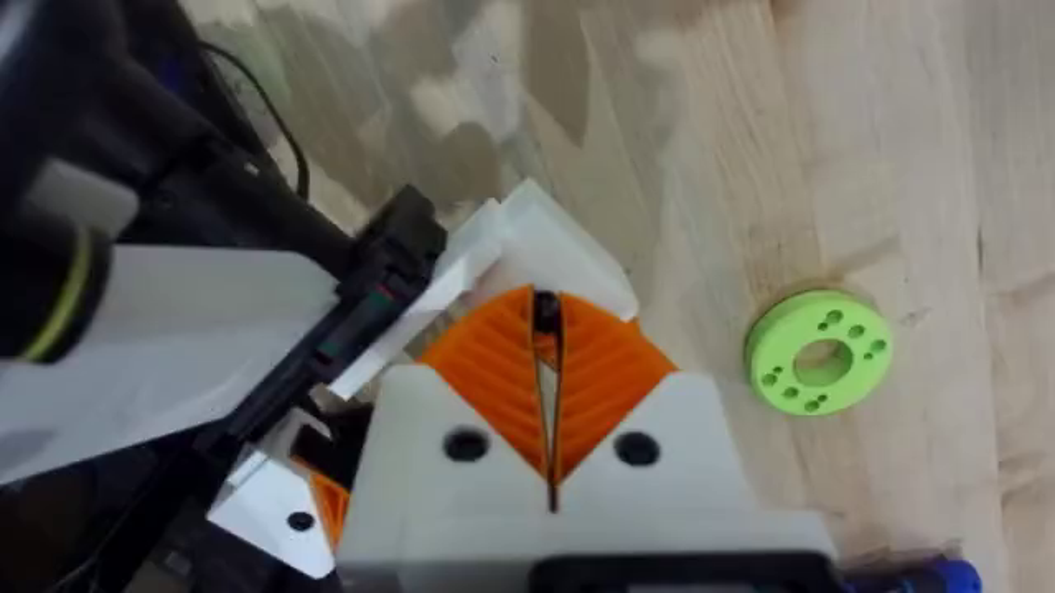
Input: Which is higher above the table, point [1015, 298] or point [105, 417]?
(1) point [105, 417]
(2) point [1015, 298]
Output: 1
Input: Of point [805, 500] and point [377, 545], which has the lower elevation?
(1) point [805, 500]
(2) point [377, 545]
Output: 1
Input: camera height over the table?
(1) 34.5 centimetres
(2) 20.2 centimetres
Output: 1
